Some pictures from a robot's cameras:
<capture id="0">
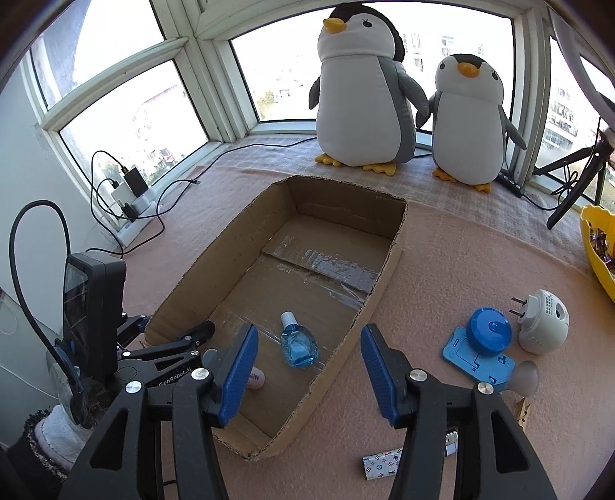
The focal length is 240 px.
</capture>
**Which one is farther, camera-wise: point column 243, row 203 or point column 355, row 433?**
Looks like point column 243, row 203.

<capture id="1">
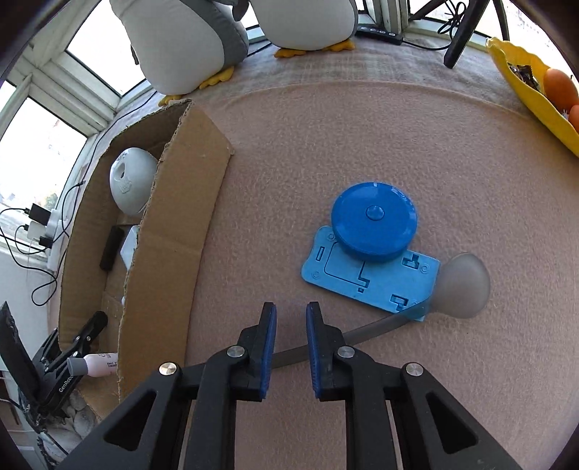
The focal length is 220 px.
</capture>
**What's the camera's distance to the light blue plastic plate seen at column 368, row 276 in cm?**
11.9 cm, roughly.

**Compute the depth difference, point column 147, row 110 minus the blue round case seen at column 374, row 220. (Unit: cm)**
That's about 19.1 cm.

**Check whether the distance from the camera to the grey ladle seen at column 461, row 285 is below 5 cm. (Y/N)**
N

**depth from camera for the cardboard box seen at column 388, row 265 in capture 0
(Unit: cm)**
About 18.6 cm from the camera.

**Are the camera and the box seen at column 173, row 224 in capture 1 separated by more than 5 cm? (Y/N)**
Y

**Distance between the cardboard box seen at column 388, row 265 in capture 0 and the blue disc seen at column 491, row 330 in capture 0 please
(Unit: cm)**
approx 12.0 cm

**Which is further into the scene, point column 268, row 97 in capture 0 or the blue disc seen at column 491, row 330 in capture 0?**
Farther: point column 268, row 97 in capture 0

